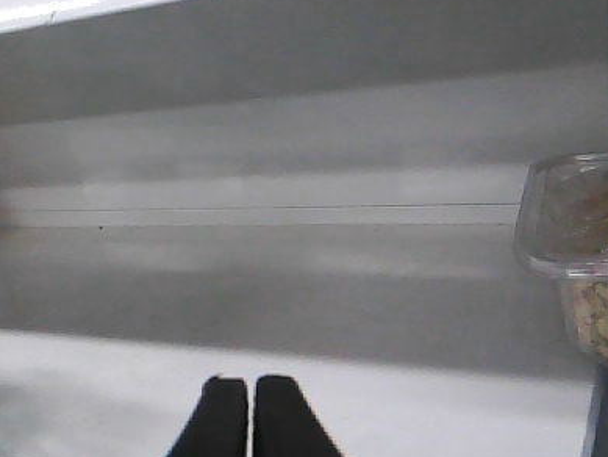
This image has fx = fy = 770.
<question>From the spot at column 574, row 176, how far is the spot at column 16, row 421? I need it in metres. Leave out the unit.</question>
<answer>0.421</answer>
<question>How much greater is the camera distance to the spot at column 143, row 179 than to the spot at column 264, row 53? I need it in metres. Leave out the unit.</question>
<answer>0.131</answer>
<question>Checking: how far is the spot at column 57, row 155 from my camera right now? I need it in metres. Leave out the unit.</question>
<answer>0.848</answer>
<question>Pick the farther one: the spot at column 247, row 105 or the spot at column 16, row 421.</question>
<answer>spot at column 247, row 105</answer>
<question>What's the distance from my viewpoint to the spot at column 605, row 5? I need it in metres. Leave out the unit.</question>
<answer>0.556</answer>
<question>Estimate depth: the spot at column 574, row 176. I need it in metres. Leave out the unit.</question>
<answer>0.509</answer>
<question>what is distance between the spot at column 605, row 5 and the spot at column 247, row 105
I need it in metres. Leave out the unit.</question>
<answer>0.306</answer>
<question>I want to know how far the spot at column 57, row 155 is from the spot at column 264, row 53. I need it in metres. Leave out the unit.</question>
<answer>0.300</answer>
